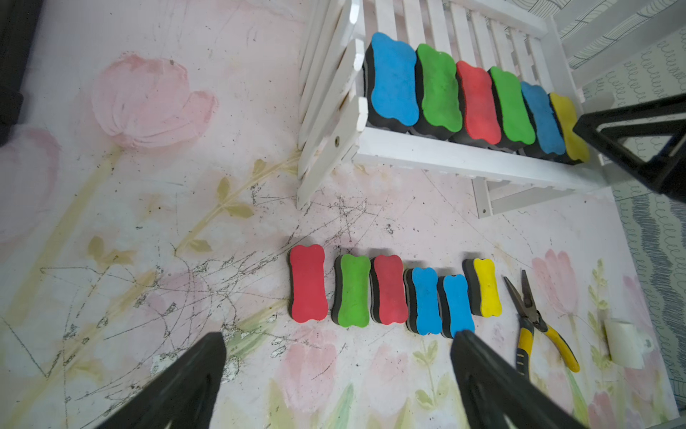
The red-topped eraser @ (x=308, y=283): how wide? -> 3.5 centimeters
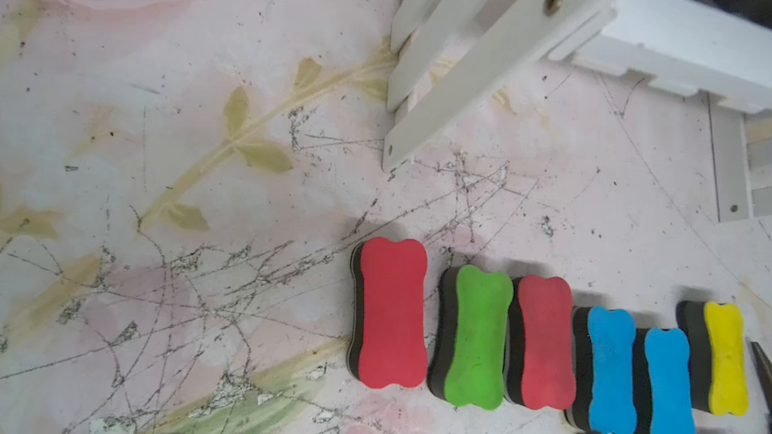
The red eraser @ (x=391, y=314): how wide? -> 3.6 centimeters
